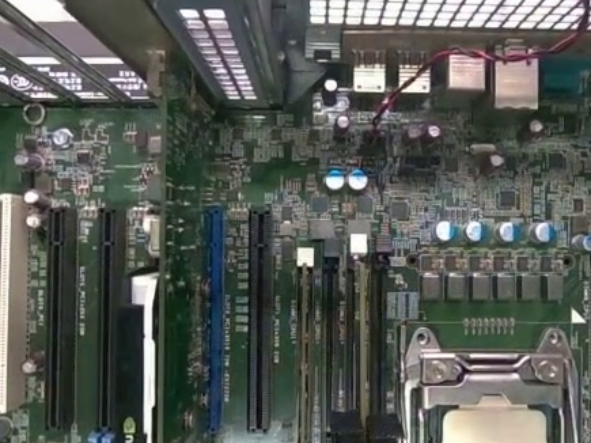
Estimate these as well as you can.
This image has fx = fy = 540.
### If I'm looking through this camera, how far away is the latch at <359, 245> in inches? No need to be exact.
About 8 inches

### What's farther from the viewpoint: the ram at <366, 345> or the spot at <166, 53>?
The ram at <366, 345>

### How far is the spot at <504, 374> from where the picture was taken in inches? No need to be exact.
About 8 inches

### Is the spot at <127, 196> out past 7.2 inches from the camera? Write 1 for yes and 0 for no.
1

